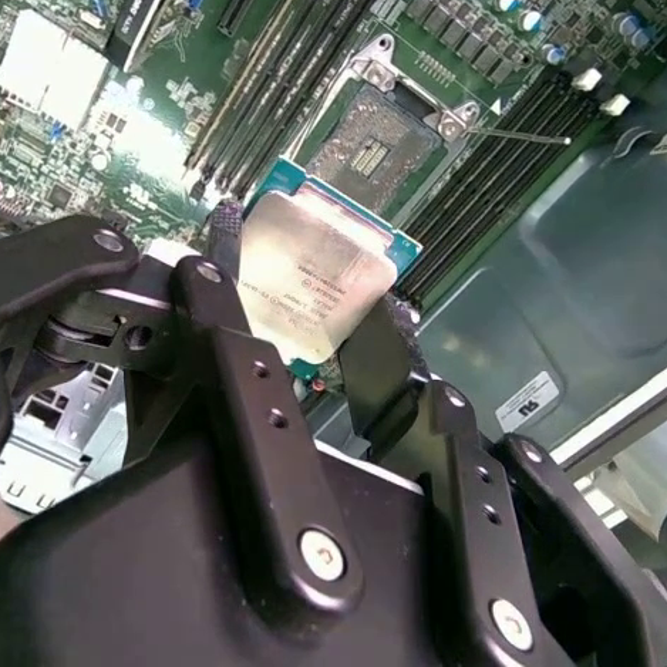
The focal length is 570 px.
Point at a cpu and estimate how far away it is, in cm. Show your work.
Location: (320, 273)
Edge pixels: (242, 229), (368, 312)
Size in the image = √((368 - 242)² + (312 - 229)²) = 151 px
Physical size ≈ 4.1 cm
Depth = focal length × physical size / size in the image = 570 × 4.1 / 151 = 15.5 cm
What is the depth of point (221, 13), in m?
0.265
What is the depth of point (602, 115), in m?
0.278
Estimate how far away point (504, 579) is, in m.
0.073
